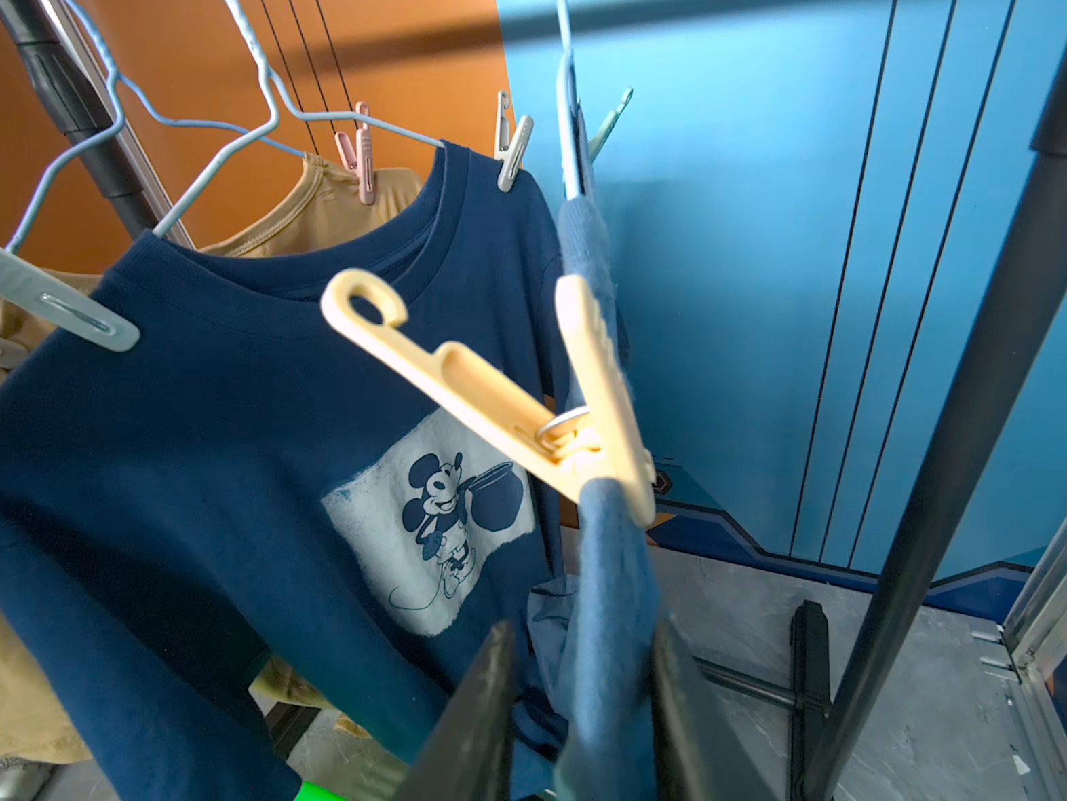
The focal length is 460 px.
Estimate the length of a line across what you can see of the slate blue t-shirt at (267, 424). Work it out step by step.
Physical size ≈ 32.8 cm
Edges: (217, 257), (356, 721)
Apparent size = √((356 - 217)² + (721 - 257)²) = 484 px
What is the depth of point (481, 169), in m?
0.357
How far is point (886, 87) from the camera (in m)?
0.360
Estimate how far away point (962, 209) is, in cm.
38.4
